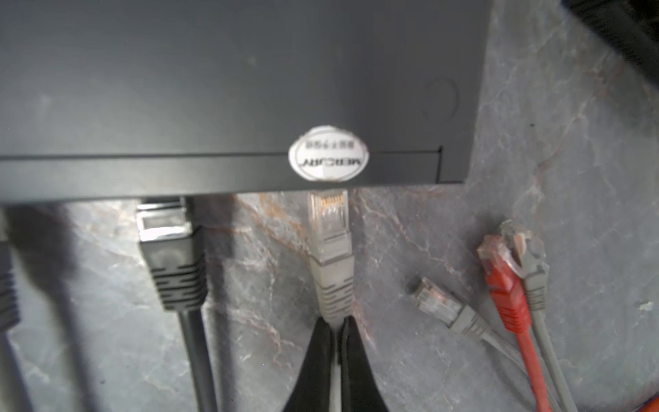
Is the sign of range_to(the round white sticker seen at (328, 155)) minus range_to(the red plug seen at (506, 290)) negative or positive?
negative
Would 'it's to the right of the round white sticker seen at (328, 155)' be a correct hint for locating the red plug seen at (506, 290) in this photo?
yes
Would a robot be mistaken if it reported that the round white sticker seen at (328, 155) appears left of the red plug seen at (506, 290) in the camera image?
no
